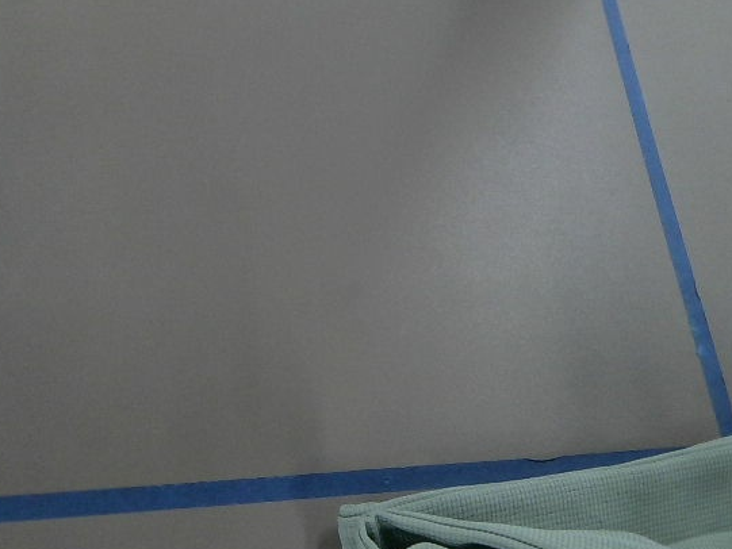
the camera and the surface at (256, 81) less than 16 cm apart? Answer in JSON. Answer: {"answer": false}
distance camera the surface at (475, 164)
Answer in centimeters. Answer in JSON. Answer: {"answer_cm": 33.6}
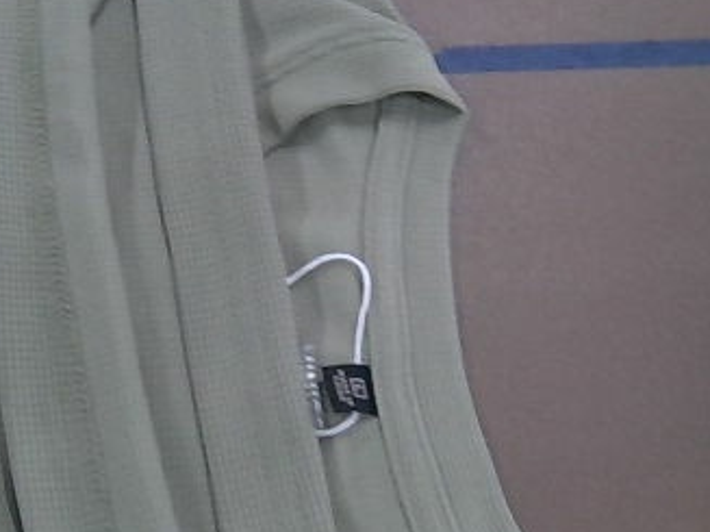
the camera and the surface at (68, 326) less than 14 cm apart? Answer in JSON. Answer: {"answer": false}
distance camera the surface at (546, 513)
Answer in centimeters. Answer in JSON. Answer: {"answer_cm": 26.6}
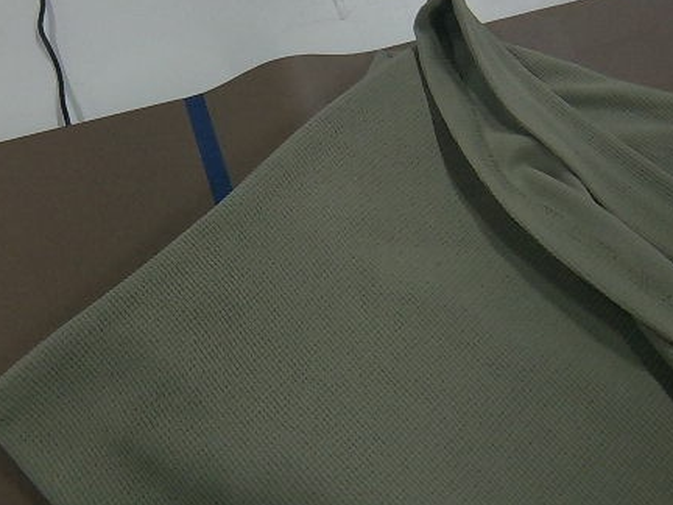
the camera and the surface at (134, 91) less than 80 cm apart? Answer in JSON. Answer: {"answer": true}
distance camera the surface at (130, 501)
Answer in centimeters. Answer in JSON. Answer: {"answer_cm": 27.8}
